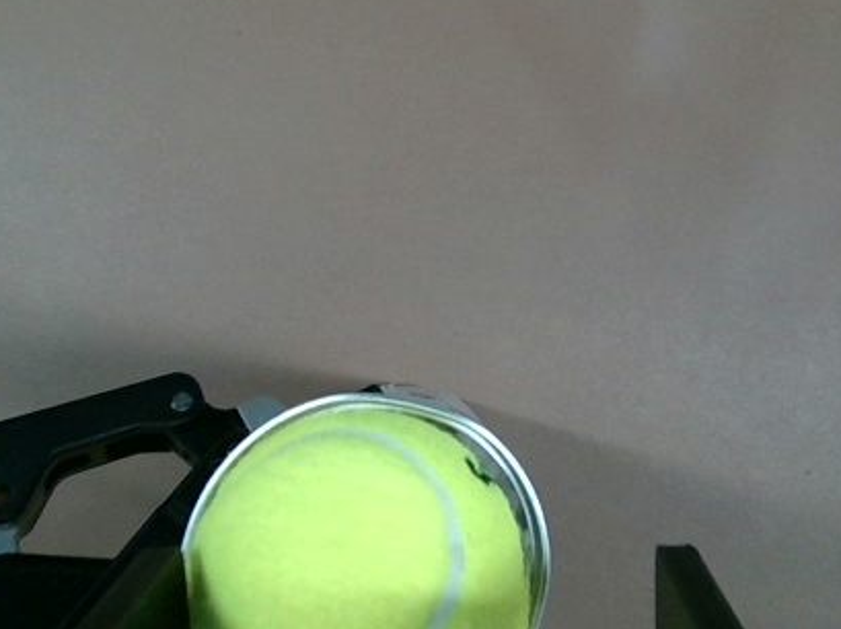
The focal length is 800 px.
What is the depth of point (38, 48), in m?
0.37
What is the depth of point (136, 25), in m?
0.37
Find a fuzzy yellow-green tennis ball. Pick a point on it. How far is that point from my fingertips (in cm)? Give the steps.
Where the fingertips would meet: at (421, 561), depth ≈ 16.4 cm
Fuzzy yellow-green tennis ball: at (356, 572), depth ≈ 14.3 cm
Ahead = object depth - fingertip depth = 14.3 - 16.4 = -2.1 cm
Right of the fingertips ≈ -1.0 cm
Down from the fingertips ≈ -0.6 cm
Straight-line distance = sqrt(ahead^2 + right^2 + down^2) = sqrt((-2.1)^2 + (-1.0)^2 + (-0.6)^2) = 2.4 cm
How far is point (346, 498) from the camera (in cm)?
14.8
